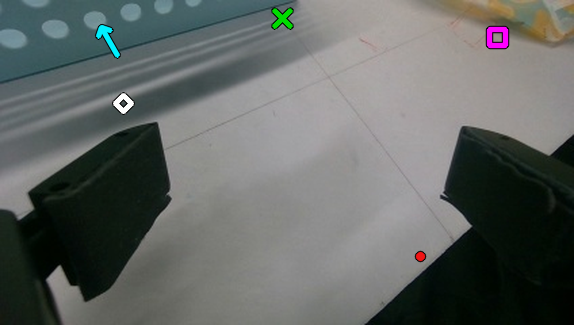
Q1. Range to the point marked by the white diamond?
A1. The photo places the point marked by the white diamond at a depth of 13.7 cm.

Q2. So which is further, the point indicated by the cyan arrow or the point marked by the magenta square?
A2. Between the point indicated by the cyan arrow and the point marked by the magenta square, the object deeper in the scene is the point marked by the magenta square.

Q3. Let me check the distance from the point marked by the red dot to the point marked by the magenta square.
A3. The distance separating the point marked by the red dot and the point marked by the magenta square is roughly 18.8 cm.

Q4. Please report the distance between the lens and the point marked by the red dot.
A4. From the lens, the point marked by the red dot is about 13.7 cm away.

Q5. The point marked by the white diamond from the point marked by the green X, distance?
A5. The point marked by the green X lies at a distance from the point marked by the white diamond of about 10.5 cm.

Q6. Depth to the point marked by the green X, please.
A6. The camera is separated from the point marked by the green X by 18.0 cm.

